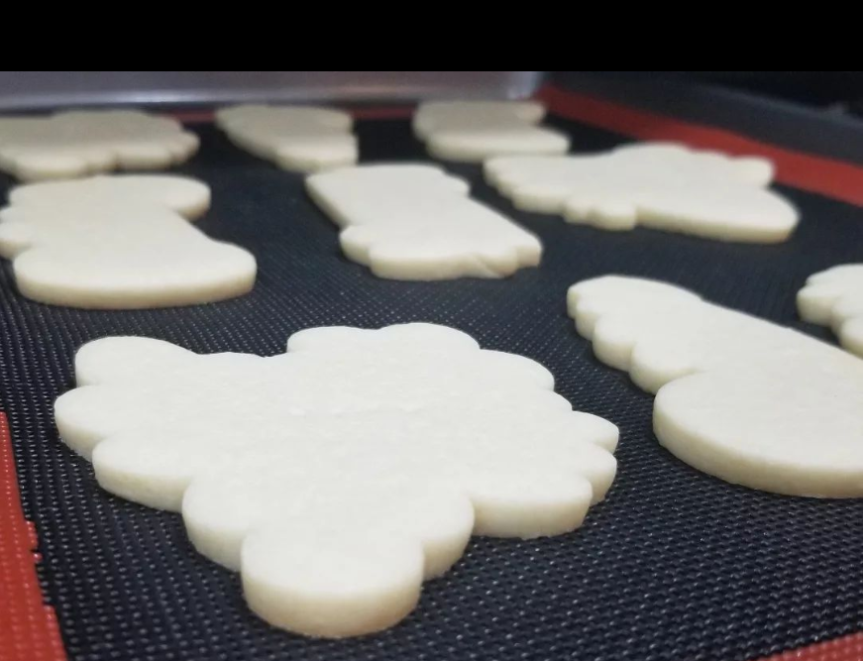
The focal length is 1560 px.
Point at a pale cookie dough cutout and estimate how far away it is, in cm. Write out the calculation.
Location: (340, 459)
Endpoints: (62, 435), (613, 475)
Size in the image = √((613 − 62)² + (475 − 435)²) = 552 px
Physical size ≈ 9.3 cm
Depth = focal length × physical size / size in the image = 1560 × 9.3 / 552 = 26.3 cm
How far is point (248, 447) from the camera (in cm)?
26.2
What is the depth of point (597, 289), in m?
0.346
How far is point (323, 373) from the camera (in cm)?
29.1
